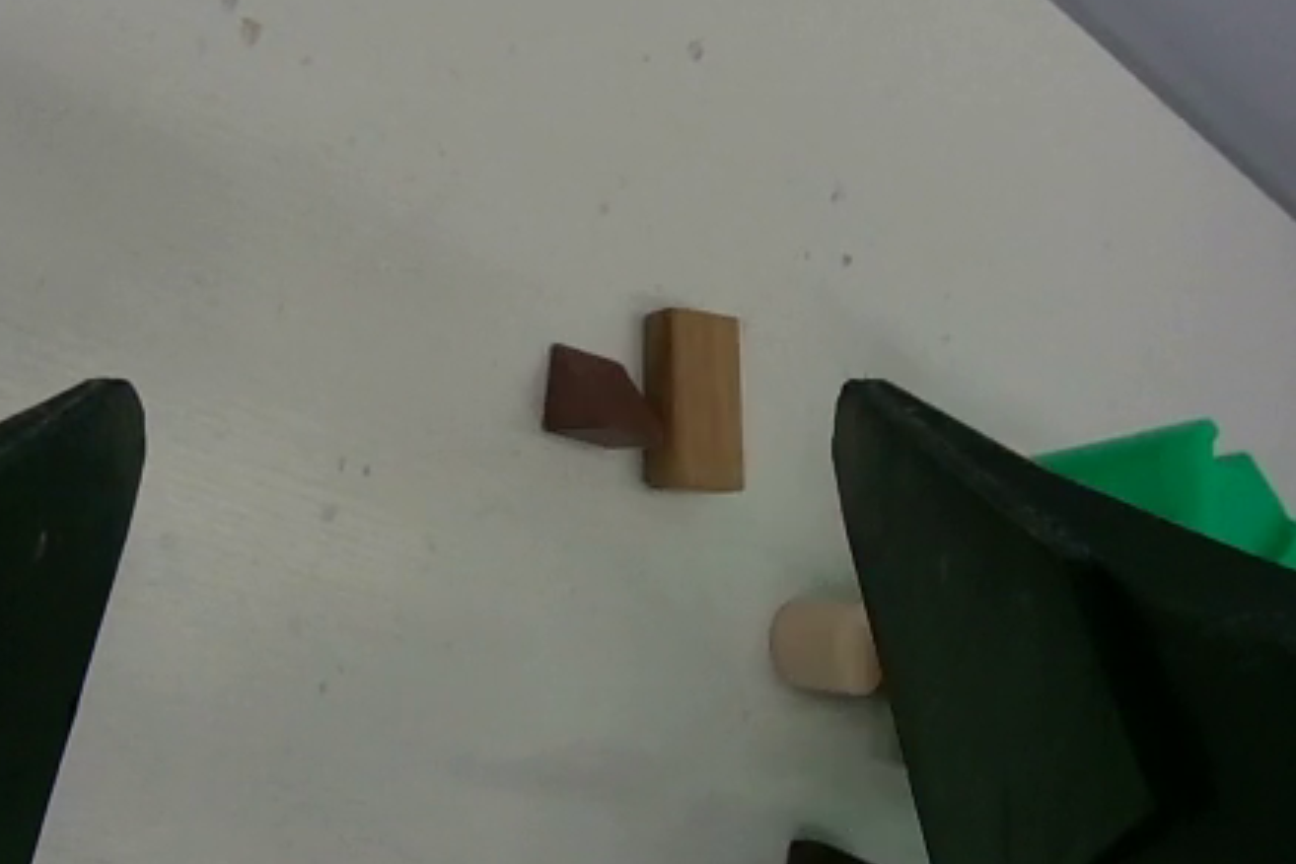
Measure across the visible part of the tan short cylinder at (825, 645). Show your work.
Actual size ≈ 3.2 cm
Edges: (825, 599), (825, 693)
Size in pixels = 693 - 599 = 94 px
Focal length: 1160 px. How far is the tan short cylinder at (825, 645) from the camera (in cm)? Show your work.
Depth = focal length × actual size / size in pixels = 1160 × 3.2 / 94 = 39.5 cm
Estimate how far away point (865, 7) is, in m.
0.51
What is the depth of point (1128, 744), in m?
0.07
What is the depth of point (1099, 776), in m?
0.08
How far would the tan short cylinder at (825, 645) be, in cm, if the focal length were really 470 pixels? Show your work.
Depth = focal length × actual size / size in pixels = 470 × 3.2 / 94 = 16.0 cm
